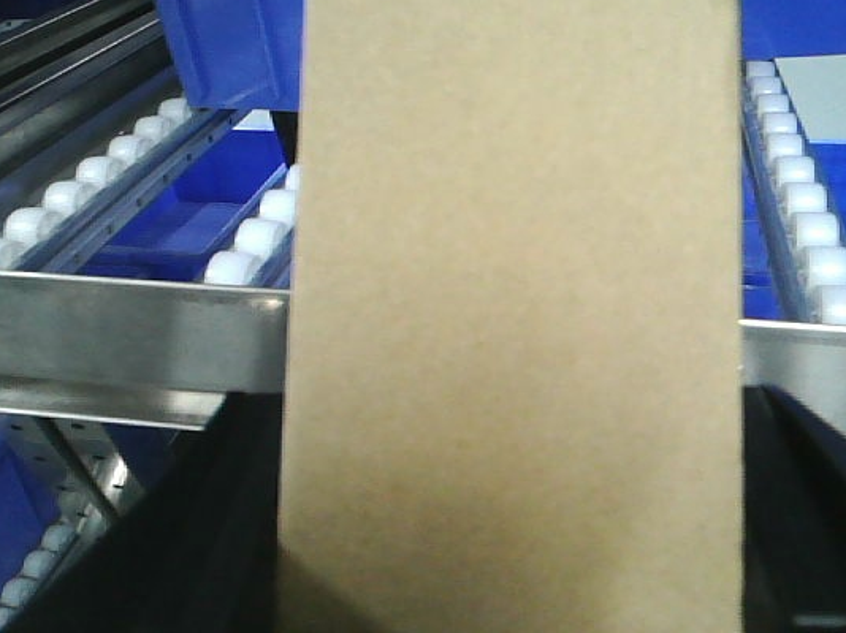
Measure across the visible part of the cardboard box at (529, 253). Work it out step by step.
Actual span ≈ 4.8 cm
Endpoints: (295, 253), (739, 253)
Span in pixels = 739 − 295 = 444 px
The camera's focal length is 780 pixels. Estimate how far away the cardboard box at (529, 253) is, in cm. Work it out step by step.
Distance = focal length × actual span ÷ span in pixels = 780 × 4.8 ÷ 444 = 8.4 cm
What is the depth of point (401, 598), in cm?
8.5
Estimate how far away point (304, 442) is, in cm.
8.6
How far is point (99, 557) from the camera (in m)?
0.071
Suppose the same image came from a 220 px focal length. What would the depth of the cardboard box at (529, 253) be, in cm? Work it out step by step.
Distance = focal length × actual span ÷ span in pixels = 220 × 4.8 ÷ 444 = 2.4 cm
